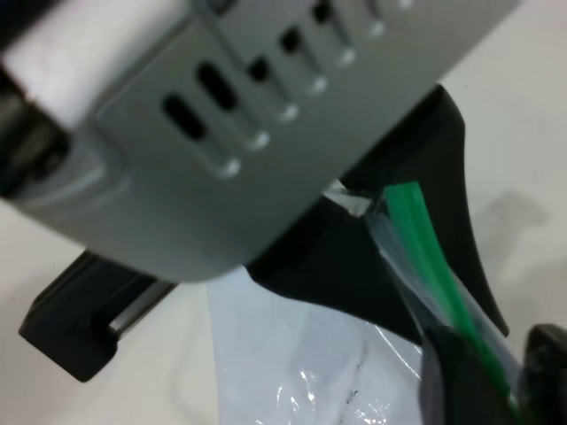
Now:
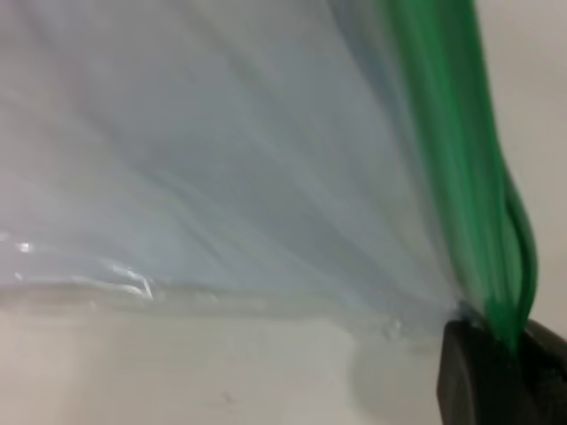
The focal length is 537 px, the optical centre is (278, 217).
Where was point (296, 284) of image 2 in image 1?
out of view
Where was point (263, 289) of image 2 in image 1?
out of view
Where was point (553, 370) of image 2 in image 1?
on the gripper
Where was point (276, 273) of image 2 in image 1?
out of view
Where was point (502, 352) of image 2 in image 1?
on the gripper
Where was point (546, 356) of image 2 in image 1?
on the gripper
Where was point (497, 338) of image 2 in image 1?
on the gripper
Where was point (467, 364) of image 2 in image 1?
on the gripper
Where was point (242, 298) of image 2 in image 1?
out of view
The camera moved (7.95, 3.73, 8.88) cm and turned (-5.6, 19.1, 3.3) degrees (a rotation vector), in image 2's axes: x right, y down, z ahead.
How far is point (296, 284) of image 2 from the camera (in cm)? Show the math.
Match in image 1: out of view, so can't triangulate
Depth ~ 19.6 cm
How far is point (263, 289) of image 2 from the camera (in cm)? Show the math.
Match in image 1: out of view, so can't triangulate
Depth ~ 19.7 cm
